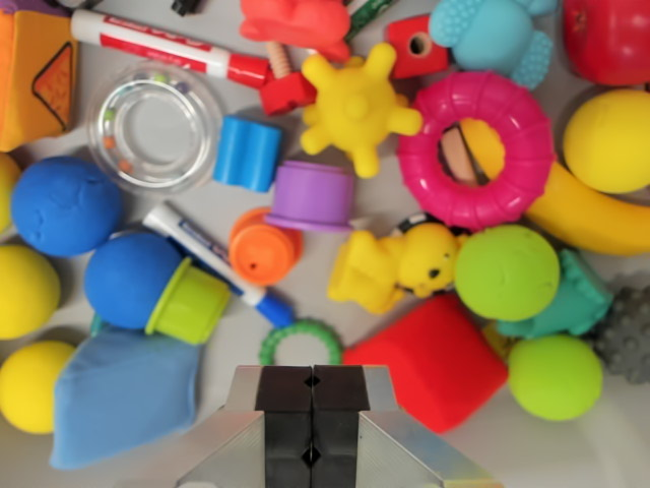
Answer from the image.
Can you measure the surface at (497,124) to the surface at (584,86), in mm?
roughly 87 millimeters

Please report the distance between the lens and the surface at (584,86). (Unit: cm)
roughly 33.0 centimeters

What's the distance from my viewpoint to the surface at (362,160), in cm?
roughly 30.0 centimeters

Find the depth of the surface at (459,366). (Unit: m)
roughly 0.335 meters

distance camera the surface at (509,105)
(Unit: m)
roughly 0.280 meters

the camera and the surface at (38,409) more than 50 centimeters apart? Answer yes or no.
no

